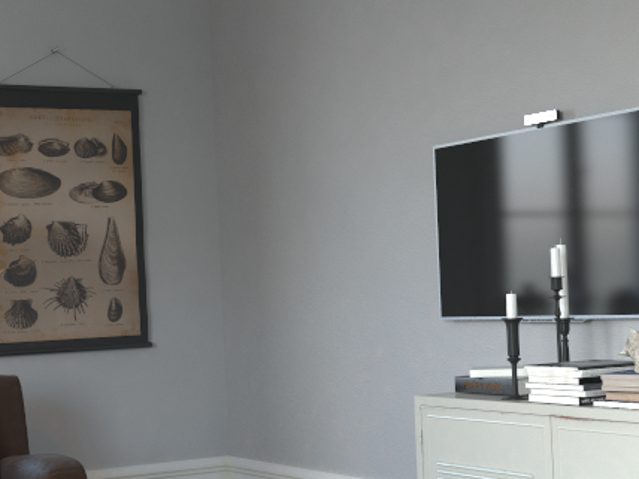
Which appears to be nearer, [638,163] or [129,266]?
[638,163]

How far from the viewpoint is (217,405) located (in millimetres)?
5986

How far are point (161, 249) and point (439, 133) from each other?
164 centimetres

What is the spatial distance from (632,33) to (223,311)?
2575 mm

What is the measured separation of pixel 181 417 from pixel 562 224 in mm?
2308

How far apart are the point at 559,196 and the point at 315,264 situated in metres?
1.42

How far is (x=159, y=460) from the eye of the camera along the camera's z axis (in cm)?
581

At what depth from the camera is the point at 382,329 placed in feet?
16.5

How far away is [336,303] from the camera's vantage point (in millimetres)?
5282

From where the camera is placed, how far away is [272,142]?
5.66 m

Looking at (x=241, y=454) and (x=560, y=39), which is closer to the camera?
(x=560, y=39)

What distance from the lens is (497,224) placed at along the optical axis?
14.6 ft

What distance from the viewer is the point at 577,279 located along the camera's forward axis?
4160 mm

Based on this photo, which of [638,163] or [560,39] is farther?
[560,39]

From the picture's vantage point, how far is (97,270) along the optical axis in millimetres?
5652

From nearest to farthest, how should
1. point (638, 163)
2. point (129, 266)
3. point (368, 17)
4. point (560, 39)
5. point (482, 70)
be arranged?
point (638, 163)
point (560, 39)
point (482, 70)
point (368, 17)
point (129, 266)

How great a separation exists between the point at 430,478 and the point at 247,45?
8.18 feet

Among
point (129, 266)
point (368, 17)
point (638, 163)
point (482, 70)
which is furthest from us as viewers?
point (129, 266)

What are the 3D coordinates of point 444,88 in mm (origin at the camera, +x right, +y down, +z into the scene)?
(427, -522, 4729)

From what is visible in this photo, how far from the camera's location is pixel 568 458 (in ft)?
11.5

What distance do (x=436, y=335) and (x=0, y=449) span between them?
1.63 meters

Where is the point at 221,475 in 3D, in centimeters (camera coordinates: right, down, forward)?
(-44, 107, 595)

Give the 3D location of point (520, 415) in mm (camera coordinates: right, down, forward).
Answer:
(540, 480, 3663)
